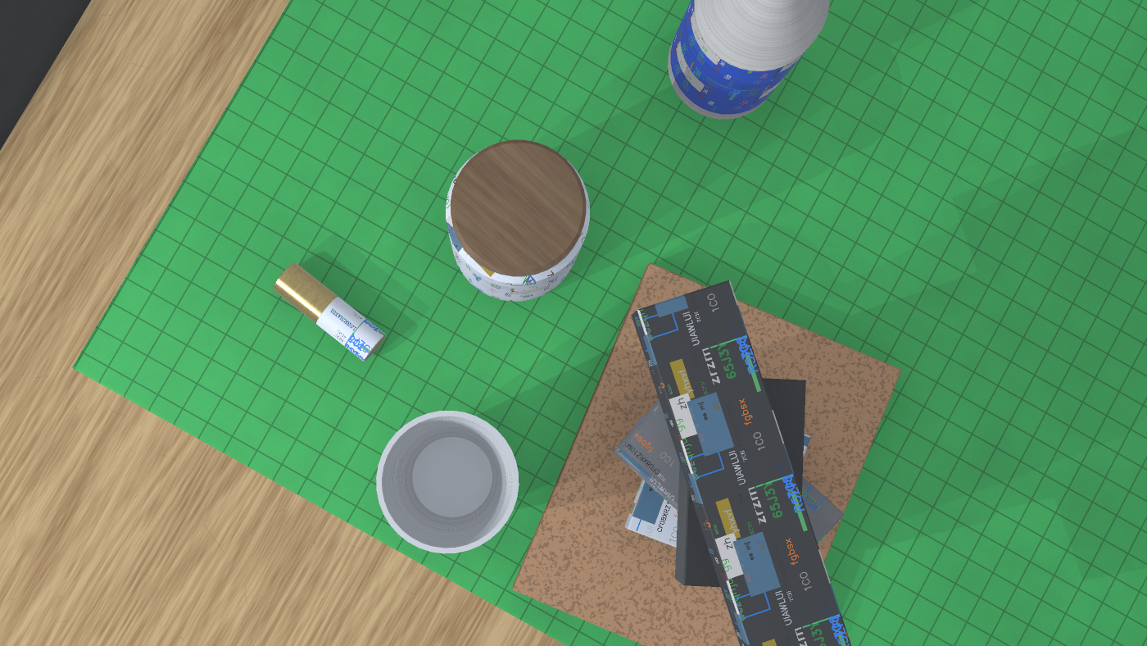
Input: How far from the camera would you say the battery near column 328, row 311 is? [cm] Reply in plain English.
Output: The depth is 90.9 centimeters.
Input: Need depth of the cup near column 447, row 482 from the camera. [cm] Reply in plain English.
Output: About 92.2 centimeters from the camera.
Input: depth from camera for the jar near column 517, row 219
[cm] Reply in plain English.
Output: 80.3 centimeters, roughly.
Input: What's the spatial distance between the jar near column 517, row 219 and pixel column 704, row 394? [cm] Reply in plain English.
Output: Looks like 13.6 centimeters.
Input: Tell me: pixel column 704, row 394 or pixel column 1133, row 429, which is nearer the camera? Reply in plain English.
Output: I'd say pixel column 704, row 394.
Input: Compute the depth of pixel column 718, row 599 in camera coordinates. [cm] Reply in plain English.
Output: Its depth is about 90.8 centimeters.
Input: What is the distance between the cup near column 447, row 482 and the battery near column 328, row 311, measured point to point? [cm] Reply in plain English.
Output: Looks like 12.4 centimeters.
